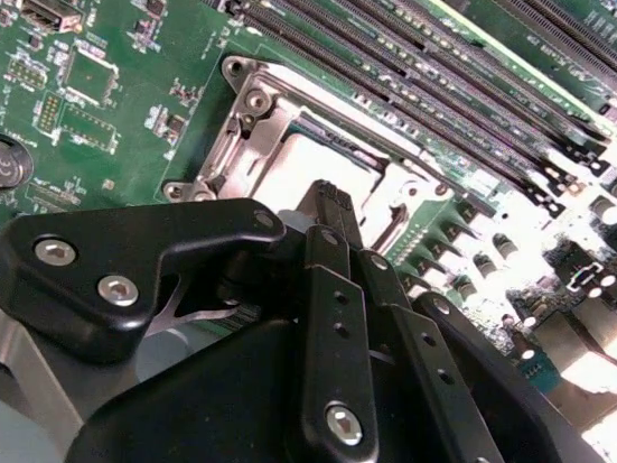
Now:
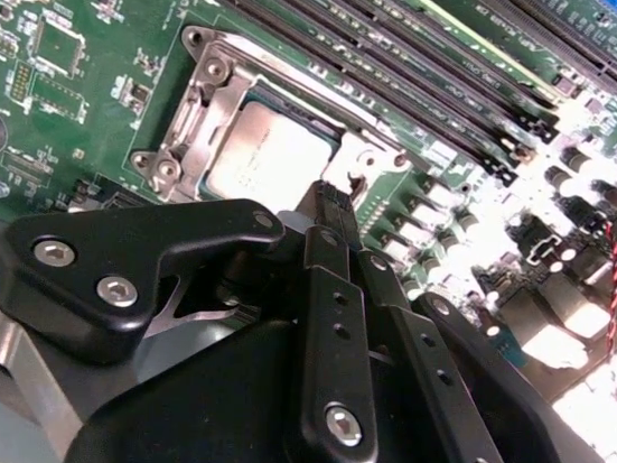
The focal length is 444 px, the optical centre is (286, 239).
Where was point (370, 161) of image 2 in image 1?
[412, 192]
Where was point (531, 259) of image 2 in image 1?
[571, 286]
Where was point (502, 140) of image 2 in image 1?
[546, 169]
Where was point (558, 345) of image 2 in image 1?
[594, 370]
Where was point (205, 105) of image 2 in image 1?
[245, 137]
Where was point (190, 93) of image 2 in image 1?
[230, 125]
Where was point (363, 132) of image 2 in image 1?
[405, 162]
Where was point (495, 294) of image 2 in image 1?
[532, 319]
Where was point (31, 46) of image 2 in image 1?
[61, 76]
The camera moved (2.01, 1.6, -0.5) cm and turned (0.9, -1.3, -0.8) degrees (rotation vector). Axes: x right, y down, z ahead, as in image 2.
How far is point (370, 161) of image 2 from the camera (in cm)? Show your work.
Same point in image 1: (412, 192)
Lens distortion: small
With the camera's turn undone = (412, 192) rotated by (-0.9, 1.3, 0.8) degrees = (423, 201)
Disparity in x = 423 − 370 = 53 px
Pixels from centre = 423 − 286 = 137 px
Depth = (focal length × move right − pixels from centre × move ahead) / disparity = (444 × 2.01 − 137 × (-0.5)) / 53 = (892.44 − (-68.5)) / 53 = 960.94 / 53 = 18.1 cm
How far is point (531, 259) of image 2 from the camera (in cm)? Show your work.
Same point in image 1: (571, 286)
Lens distortion: small
With the camera's turn undone = (571, 286) rotated by (-0.9, 1.3, 0.8) degrees = (585, 298)
Disparity in x = 585 − 531 = 54 px
Pixels from centre = 585 − 286 = 299 px
Depth = (focal length × move right − pixels from centre × move ahead) / disparity = (444 × 2.01 − 299 × (-0.5)) / 54 = (892.44 − (-149.5)) / 54 = 1041.94 / 54 = 19.3 cm
